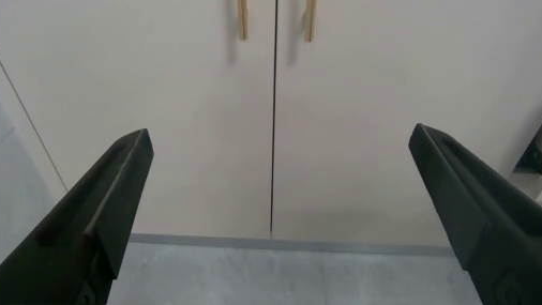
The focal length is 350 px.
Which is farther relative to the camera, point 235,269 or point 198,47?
point 235,269

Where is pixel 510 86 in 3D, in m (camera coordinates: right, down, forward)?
(0.338, -0.094, 0.498)

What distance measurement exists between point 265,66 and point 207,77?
8.4cm

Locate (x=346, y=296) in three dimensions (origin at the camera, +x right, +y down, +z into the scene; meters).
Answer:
(0.164, 0.316, 0.757)

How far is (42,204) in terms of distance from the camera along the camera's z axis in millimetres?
632

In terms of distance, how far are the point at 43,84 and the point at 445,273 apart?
88.3 cm

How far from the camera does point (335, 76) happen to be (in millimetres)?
489

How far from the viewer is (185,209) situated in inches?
26.79

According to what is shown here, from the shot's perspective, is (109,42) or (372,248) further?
(372,248)

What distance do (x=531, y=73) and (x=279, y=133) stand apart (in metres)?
0.363

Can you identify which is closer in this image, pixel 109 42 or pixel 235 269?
pixel 109 42

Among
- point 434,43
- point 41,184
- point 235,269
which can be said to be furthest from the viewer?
point 235,269

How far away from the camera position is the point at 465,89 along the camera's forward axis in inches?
19.76

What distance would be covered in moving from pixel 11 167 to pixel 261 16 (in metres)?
0.480

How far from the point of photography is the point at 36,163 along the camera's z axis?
1.974 feet

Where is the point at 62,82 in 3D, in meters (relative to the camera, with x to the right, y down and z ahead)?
(-0.309, -0.103, 0.497)

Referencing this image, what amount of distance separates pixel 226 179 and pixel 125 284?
0.375 metres

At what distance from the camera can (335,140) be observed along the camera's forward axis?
0.565 metres

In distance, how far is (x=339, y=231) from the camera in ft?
2.366

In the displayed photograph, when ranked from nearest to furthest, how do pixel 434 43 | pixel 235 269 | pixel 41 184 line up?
pixel 434 43 → pixel 41 184 → pixel 235 269

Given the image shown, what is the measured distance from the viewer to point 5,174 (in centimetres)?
54.5

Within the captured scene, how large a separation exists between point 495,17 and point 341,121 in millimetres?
233

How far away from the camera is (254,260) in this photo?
31.66 inches
